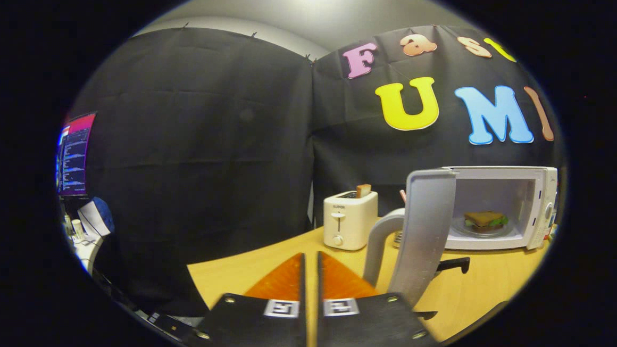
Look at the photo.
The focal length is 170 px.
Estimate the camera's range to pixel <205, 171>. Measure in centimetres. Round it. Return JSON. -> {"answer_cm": 68}
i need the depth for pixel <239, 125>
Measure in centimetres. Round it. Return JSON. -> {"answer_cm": 79}
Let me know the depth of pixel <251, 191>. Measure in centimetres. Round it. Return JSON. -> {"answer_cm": 81}
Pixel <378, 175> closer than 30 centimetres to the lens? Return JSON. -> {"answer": false}
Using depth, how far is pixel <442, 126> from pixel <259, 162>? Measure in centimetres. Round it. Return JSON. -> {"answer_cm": 86}
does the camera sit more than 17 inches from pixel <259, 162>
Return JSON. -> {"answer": true}
